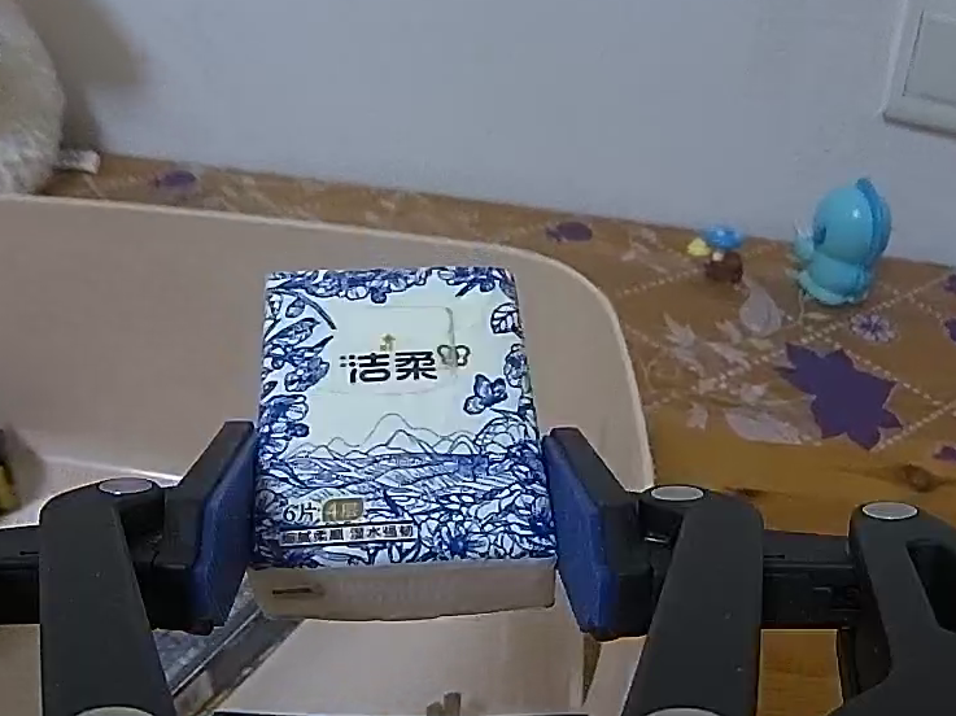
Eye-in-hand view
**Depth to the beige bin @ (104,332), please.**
34.4 centimeters.

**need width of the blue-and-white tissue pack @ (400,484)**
4.0 centimeters.

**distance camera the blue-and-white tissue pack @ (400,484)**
12.9 centimeters.

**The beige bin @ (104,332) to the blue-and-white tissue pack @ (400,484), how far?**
24.2 centimeters.

